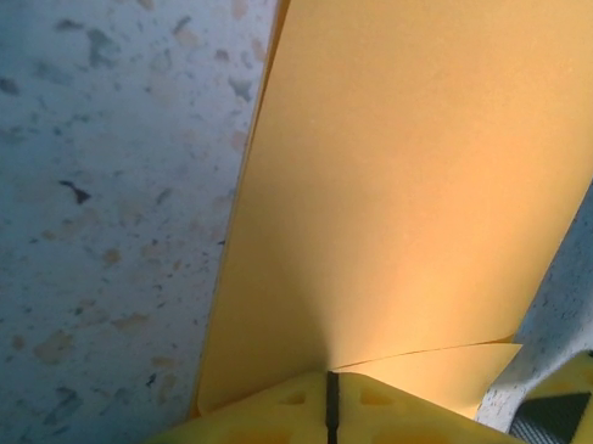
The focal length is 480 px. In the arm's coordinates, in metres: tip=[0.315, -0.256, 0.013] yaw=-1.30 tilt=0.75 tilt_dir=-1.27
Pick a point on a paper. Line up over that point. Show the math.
Paper: at (454, 72)
Going straight down, the gripper lands at: (324, 389)
Offset right in the picture ≈ 0.031 m
Offset up in the picture ≈ 0.059 m
Picture right, in the arm's axes = (cos(yaw), sin(yaw)) = (cos(-1.30), sin(-1.30)) = (0.267, -0.964)
Picture up, in the arm's axes = (-sin(yaw), cos(yaw)) = (0.964, 0.267)
Move = offset right × picture right + offset up × picture up = 0.031 × (0.267, -0.964) + 0.059 × (0.964, 0.267) = (0.065, -0.014) m
Goal = tip + move = (0.315, -0.256) + (0.065, -0.014) = (0.380, -0.270) m
Length of the move = √(0.065² + (-0.014)²) = 0.066 m
Already lined up (within 0.02 m)? 0.066 ≥ 0.02, so no
